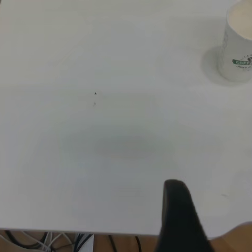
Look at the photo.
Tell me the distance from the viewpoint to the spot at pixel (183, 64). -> 57.1 cm
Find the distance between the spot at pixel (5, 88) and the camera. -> 55.3 cm
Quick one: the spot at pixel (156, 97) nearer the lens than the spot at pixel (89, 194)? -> no
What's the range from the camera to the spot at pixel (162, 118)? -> 52.2 cm
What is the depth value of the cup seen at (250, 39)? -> 45.2 cm
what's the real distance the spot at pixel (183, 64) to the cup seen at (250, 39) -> 13.8 cm
